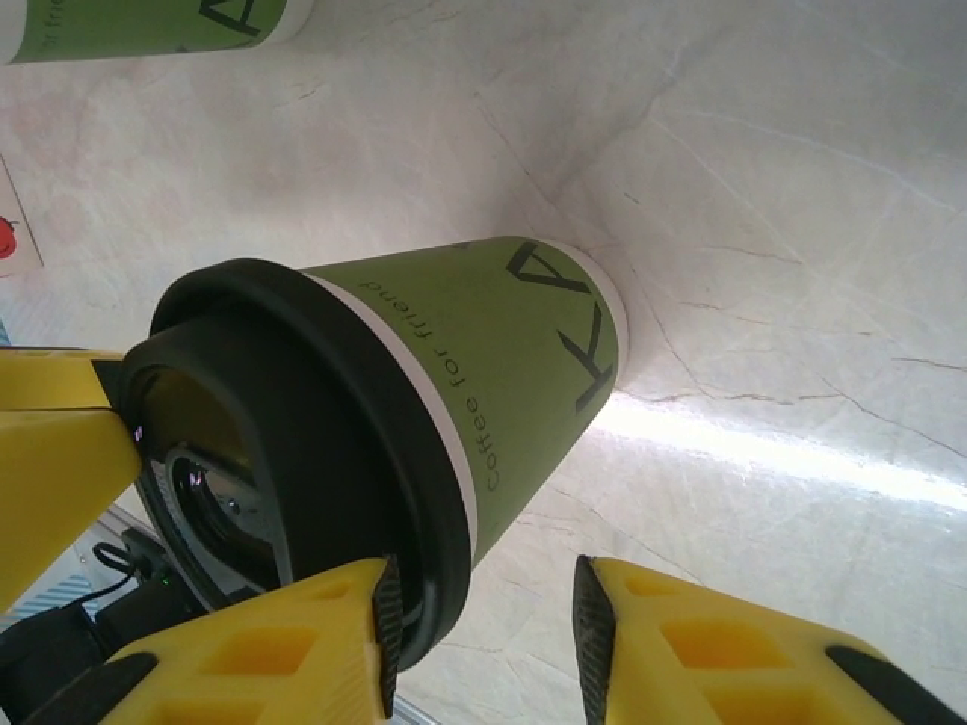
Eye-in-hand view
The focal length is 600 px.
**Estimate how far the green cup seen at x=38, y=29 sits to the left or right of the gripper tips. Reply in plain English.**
Maybe 4.3 inches left.

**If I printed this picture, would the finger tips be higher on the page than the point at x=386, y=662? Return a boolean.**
True.

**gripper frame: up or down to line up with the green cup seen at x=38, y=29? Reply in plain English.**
You'd move up.

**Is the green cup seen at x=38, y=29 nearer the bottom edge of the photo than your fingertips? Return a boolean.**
False.

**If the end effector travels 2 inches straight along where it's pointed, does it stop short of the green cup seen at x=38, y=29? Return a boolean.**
True

